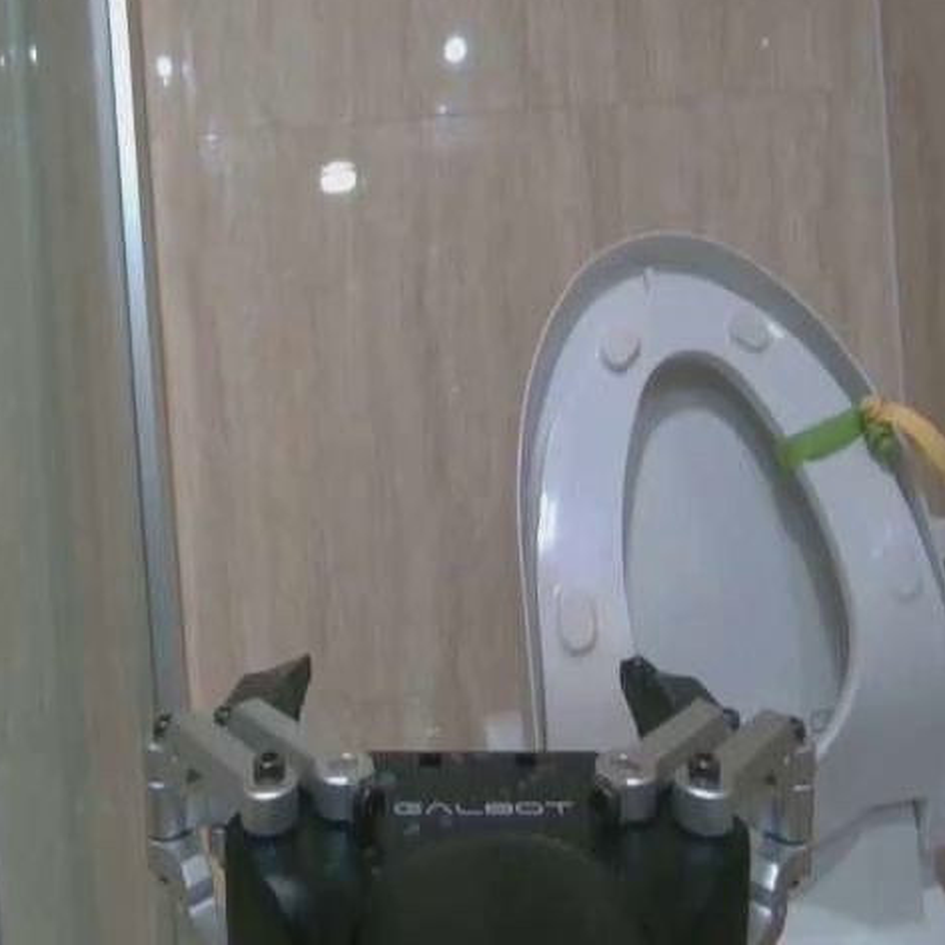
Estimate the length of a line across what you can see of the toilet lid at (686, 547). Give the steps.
Physical span ≈ 37.9 cm
Endpoints: (522, 560), (928, 530)
Span in the image = √((928 − 522)² + (560 − 530)²) = 407 px
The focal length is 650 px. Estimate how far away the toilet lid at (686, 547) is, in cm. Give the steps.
Distance from the camera = focal length × physical span / span in the image = 650 × 37.9 / 407 = 60.5 cm
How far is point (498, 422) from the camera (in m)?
0.91
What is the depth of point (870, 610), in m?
0.57
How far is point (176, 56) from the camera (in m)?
0.90
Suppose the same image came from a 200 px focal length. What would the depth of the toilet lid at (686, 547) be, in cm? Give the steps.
Distance from the camera = focal length × physical span / span in the image = 200 × 37.9 / 407 = 18.6 cm
